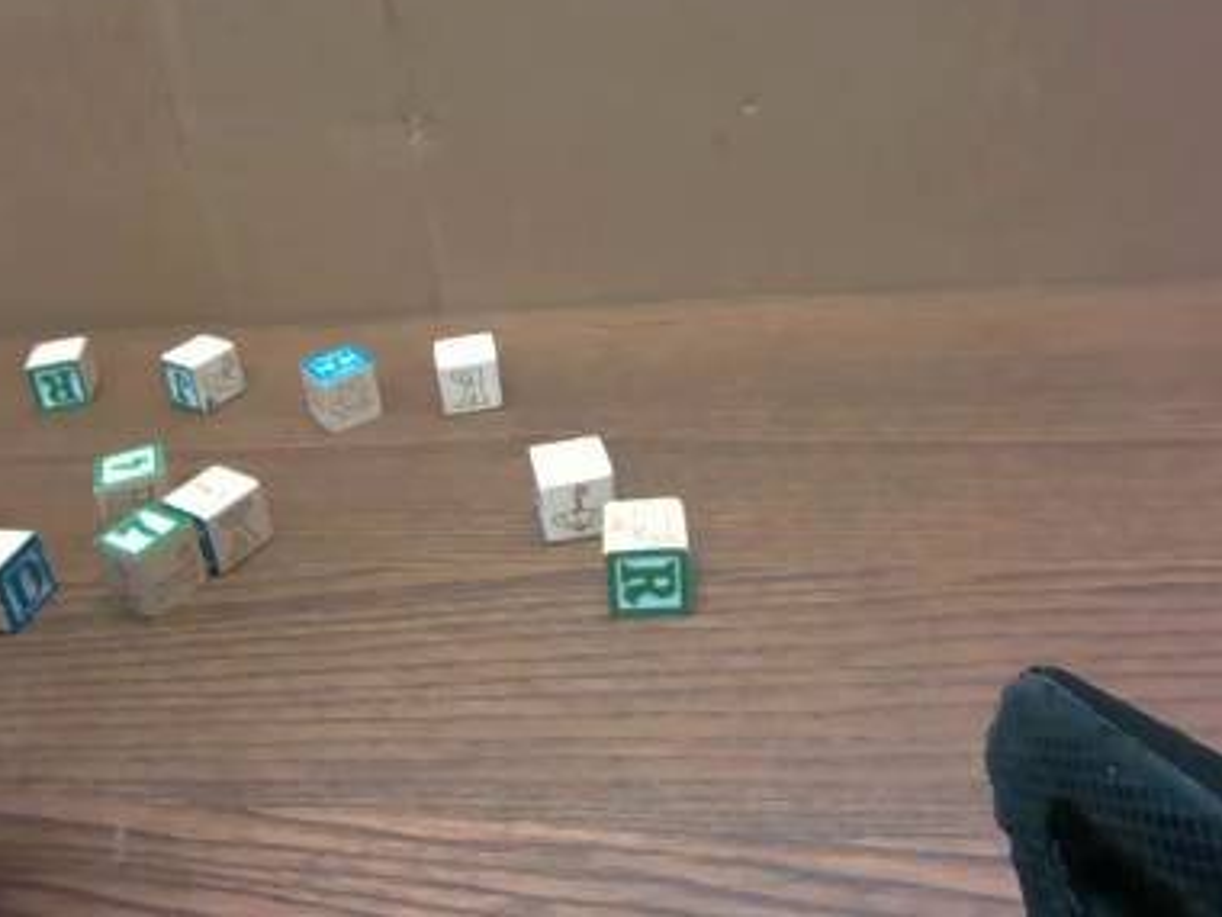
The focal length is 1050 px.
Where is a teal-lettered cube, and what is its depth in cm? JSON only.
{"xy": [644, 519], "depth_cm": 38.6}
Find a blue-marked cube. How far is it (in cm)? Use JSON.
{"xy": [345, 400], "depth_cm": 53.8}
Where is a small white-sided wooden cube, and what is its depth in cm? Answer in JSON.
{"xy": [574, 468], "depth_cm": 42.4}
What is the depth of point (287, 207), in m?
0.66
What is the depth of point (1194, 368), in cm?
48.6
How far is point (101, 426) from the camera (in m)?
0.58
